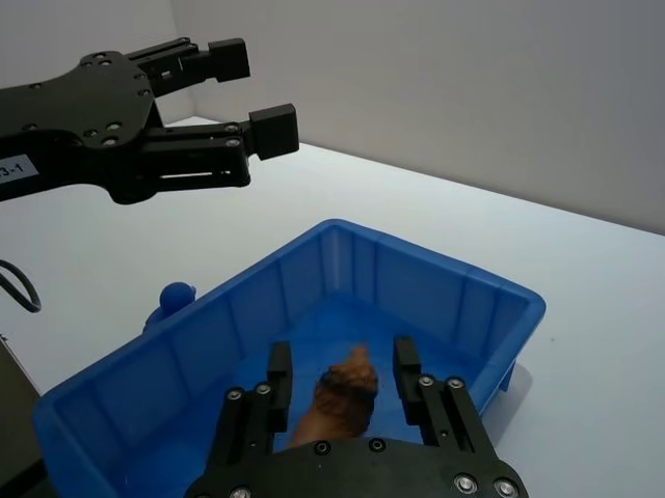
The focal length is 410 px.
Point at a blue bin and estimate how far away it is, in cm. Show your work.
Location: (126, 430)
Opposite edges: (35, 411), (533, 292)
Apparent size = √((533 − 35)² + (411 − 292)²) = 512 px
Physical size ≈ 28.6 cm
Distance from the camera = focal length × physical size ÷ apparent size = 410 × 28.6 ÷ 512 = 22.9 cm
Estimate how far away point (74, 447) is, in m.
0.189
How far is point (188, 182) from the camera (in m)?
0.163
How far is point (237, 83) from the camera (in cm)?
72.5
